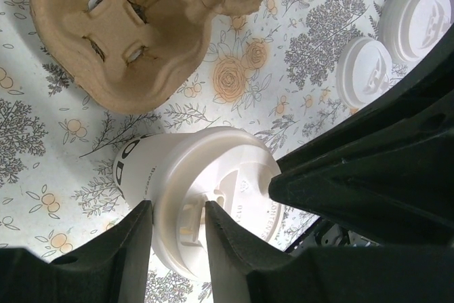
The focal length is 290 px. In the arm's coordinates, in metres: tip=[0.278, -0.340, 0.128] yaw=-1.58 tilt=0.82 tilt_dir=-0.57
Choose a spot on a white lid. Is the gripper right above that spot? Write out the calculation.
White lid: pixel (365, 61)
Where the gripper would land: (180, 202)
Error right in the image ≈ 0.314 m
Error up in the image ≈ 0.105 m
Image right, in the arm's axes = (cos(yaw), sin(yaw)) = (cos(-1.58), sin(-1.58)) = (-0.009, -1.000)
Image up, in the arm's axes = (-sin(yaw), cos(yaw)) = (1.000, -0.009)
Move = error right × image right + error up × image up = 0.314 × (-0.009, -1.000) + 0.105 × (1.000, -0.009) = (0.102, -0.315) m
Target = tip + move = (0.278, -0.340) + (0.102, -0.315) = (0.380, -0.655) m
Length of the move = √(0.102² + (-0.315)²) = 0.331 m
Lined up (within 0.02 m)? 0.331 ≥ 0.02, so no
